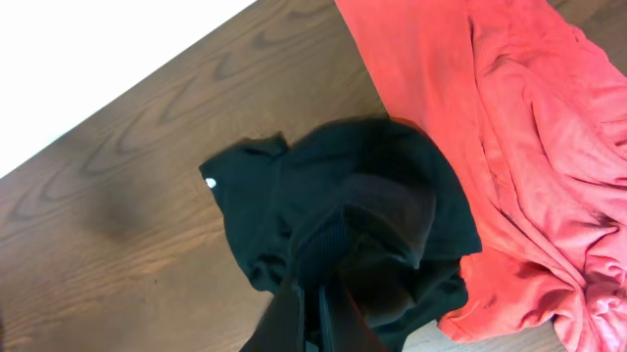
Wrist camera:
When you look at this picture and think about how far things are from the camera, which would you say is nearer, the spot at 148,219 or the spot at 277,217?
the spot at 277,217
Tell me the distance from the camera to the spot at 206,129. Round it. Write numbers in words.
twenty-two inches
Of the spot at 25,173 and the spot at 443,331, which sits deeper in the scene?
the spot at 25,173
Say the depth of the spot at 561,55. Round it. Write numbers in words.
sixteen inches
